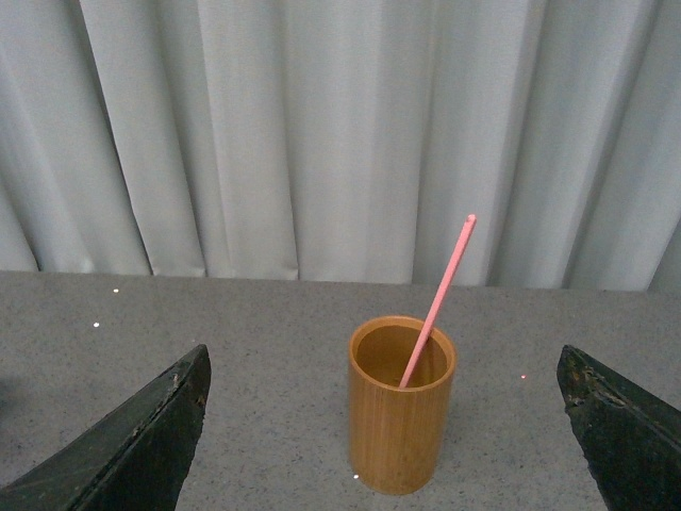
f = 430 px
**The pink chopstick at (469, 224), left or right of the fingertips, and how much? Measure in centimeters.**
9.0 cm to the right

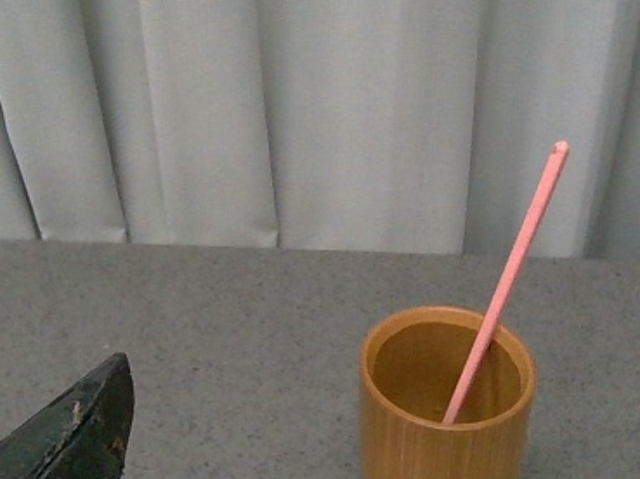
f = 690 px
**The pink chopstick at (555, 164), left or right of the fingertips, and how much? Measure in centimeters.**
8.9 cm to the right

